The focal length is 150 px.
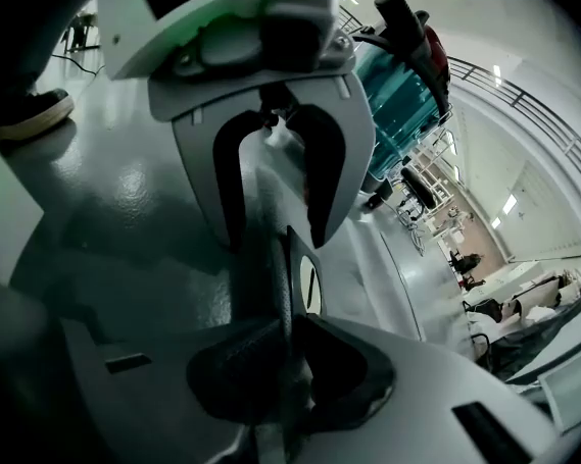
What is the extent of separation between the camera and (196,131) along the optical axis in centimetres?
8.1

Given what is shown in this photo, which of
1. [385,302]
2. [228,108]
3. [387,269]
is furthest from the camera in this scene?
[387,269]

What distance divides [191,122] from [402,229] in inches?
30.15

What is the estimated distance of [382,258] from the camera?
0.323 metres

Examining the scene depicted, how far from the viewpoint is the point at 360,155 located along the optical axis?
3.89 inches

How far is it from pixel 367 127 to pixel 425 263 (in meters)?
0.735

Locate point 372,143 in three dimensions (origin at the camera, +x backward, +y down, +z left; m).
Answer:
(-0.096, -0.065, -0.059)

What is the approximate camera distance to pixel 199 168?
96 millimetres

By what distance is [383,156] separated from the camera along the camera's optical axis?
0.997 ft

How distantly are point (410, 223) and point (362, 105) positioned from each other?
822mm

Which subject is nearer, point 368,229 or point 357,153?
point 357,153

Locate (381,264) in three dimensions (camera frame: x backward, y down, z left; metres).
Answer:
(-0.305, 0.071, -0.200)

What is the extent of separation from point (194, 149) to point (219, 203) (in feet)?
0.134

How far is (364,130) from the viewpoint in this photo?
0.092 meters

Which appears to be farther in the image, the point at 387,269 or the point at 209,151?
the point at 387,269

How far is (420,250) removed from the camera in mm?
608

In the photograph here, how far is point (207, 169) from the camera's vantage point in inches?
3.81
